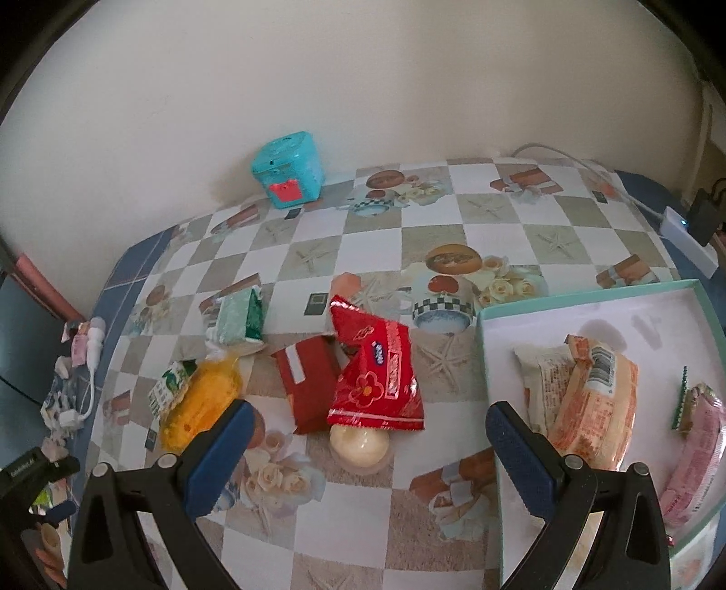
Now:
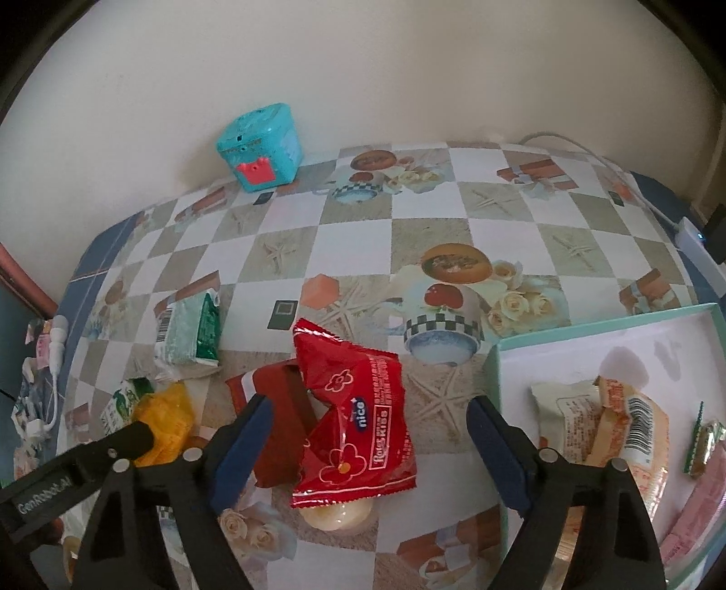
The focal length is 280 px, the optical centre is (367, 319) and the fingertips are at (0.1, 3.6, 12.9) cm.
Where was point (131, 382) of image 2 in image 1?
[181, 363]
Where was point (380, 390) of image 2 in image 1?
[392, 339]
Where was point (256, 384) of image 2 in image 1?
[298, 351]
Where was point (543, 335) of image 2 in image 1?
[520, 305]
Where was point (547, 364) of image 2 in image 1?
[529, 332]
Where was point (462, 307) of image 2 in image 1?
[457, 292]
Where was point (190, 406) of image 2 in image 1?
[238, 377]
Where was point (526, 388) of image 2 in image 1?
[509, 349]
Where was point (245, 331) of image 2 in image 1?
[285, 318]
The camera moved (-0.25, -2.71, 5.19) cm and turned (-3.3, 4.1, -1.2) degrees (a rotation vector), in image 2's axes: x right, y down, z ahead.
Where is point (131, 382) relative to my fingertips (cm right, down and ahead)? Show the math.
Same point in image 1: (181, 363)
Lens distortion: too large to triangulate
Depth ≈ 17.1 cm
Right of the camera ≈ -20.3 cm
Down from the camera ≈ 5.4 cm
From the fingertips = (right, down, depth) − fingertips = (-20.3, 5.4, 17.1) − (0.1, 3.6, 12.9) = (-20.4, 1.8, 4.2) cm
Between the fingers? no
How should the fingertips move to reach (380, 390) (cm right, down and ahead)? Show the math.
Same point in image 1: (392, 339)
Lens distortion: small
Corrected for the turn = (392, 339) rotated by (3.3, -4.1, 1.2) degrees = (372, 323)
Parallax in y = 323 − 390 = -67 px
Pixels from centre = 323 − 319 = 4 px
Depth = (focal length × move down − pixels from centre × move ahead) / parallax = (280 × (-2.71) − 4 × 5.19) / (-67) = (-758.8 − 20.76) / (-67) = -779.56 / (-67) = 11.6 cm
Right of the camera = (x − centre x) × depth / focal length = (380 − 367) × 11.6 / 280 = 0.5 cm
Down from the camera = (y − centre y) × depth / focal length = (390 − 319) × 11.6 / 280 = 2.9 cm
From the fingertips = (right, down, depth) − fingertips = (0.5, 2.9, 11.6) − (0.1, 3.6, 12.9) = (0.4, -0.7, -1.3) cm
Between the fingers? yes
